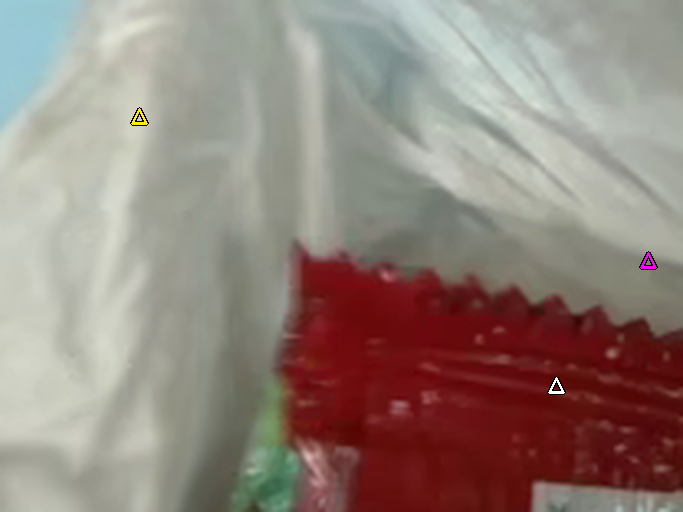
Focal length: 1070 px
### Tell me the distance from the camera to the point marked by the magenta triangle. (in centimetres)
I'd estimate 8.3 cm.

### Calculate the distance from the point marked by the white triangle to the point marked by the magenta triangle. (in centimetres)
The distance is about 2.0 cm.

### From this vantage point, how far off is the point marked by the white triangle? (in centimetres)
Close to 6.9 cm.

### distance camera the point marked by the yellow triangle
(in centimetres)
8.1 cm, roughly.

